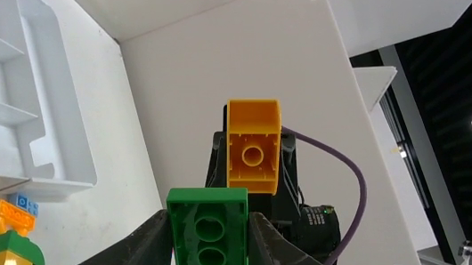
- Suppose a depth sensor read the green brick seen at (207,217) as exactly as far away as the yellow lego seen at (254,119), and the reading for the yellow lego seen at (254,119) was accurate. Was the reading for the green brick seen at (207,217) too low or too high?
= too high
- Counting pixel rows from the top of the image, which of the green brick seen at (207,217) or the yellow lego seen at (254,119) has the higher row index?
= the green brick
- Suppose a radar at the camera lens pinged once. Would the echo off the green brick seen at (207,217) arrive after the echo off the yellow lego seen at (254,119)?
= no
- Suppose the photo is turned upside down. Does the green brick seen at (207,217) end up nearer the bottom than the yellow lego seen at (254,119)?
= no
